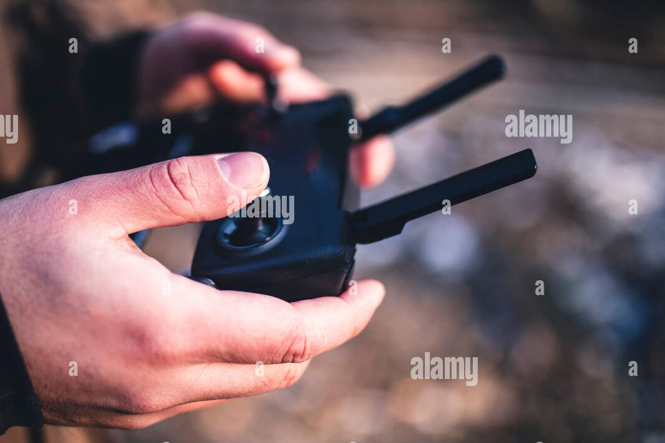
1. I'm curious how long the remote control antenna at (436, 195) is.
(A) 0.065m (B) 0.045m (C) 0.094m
A
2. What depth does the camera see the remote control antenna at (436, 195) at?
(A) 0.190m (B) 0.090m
A
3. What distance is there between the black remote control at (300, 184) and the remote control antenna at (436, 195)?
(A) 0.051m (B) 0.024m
A
